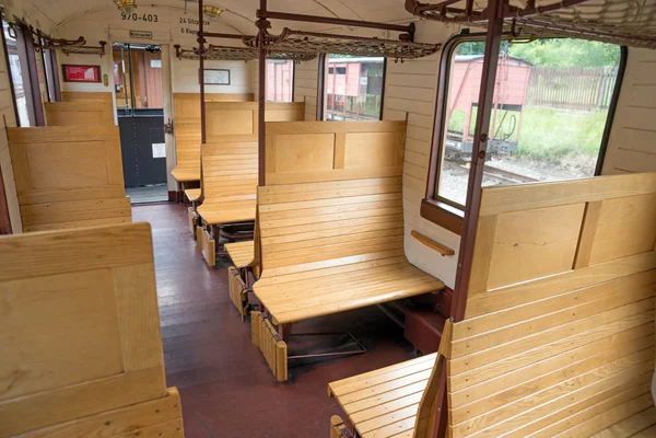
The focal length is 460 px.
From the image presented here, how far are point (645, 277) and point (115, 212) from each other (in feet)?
11.6

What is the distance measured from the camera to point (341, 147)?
13.8 feet

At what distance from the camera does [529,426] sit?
220cm

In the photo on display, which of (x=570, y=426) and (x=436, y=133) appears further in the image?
(x=436, y=133)

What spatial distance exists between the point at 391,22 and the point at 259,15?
1.73 meters

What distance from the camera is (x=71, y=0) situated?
626cm

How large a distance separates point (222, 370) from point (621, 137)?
3.21m

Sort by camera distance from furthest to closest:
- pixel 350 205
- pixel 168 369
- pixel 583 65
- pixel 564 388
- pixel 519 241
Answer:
pixel 350 205, pixel 168 369, pixel 583 65, pixel 564 388, pixel 519 241

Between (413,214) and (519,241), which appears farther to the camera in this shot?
(413,214)

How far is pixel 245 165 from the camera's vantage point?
6.02 m

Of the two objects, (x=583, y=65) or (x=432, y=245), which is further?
(x=432, y=245)

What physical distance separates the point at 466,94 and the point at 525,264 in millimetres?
2303

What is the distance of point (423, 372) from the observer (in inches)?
114

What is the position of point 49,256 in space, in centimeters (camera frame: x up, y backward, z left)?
(-11, -139, 84)

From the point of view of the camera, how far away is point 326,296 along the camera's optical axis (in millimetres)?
3691

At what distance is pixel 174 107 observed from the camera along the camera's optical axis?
7691 mm

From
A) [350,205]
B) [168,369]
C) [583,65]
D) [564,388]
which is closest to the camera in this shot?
[564,388]

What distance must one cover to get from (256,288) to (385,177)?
5.52ft

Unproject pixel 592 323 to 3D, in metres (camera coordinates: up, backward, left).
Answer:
(-0.53, -2.33, -1.34)

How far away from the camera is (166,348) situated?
12.7 feet

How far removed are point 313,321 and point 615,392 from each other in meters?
2.59

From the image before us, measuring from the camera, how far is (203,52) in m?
5.20

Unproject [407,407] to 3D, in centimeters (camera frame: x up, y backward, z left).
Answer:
(-105, -256, -44)
